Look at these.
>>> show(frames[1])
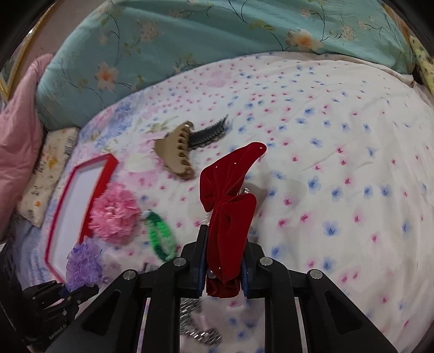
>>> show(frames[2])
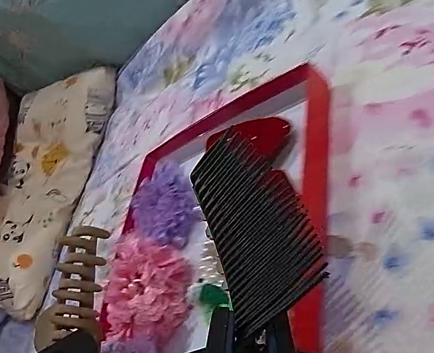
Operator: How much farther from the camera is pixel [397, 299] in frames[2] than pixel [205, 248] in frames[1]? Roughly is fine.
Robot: 0.09 m
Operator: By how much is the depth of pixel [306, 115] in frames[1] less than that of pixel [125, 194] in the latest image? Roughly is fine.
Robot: 0.29 m
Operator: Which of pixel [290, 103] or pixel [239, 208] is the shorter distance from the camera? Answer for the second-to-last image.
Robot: Pixel [239, 208]
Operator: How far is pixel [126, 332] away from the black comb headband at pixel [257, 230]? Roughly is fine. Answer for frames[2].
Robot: 0.19 m
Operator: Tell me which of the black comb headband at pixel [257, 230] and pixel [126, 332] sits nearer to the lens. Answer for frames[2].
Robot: The black comb headband at pixel [257, 230]
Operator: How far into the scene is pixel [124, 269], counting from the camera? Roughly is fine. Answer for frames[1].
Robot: 0.18 m
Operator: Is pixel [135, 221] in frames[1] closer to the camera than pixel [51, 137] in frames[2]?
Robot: Yes
